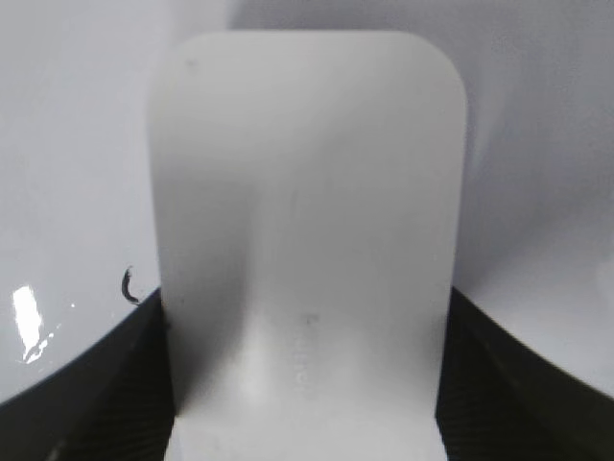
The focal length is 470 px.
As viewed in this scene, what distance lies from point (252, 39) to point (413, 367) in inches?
3.13

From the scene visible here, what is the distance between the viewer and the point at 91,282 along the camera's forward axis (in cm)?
18.3

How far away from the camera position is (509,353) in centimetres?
8.4

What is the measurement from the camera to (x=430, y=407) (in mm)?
112

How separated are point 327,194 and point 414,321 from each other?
0.036 metres

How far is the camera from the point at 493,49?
11.5 cm

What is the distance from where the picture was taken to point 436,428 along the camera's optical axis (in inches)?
4.42

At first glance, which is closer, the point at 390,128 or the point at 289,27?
the point at 390,128

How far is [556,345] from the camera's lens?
13.7 cm

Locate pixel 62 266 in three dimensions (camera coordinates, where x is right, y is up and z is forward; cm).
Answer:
(-9.5, -2.1, 18.3)

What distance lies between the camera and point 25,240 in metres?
0.184

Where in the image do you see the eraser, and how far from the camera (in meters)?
(307, 221), 0.100 meters

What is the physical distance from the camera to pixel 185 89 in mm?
91

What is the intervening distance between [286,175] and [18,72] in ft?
0.380

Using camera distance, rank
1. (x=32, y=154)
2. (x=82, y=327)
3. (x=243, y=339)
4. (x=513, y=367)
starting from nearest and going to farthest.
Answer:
(x=513, y=367), (x=243, y=339), (x=32, y=154), (x=82, y=327)

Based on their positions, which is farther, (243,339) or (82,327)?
(82,327)

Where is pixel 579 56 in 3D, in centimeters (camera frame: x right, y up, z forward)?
(6.3, 3.6, 11.0)
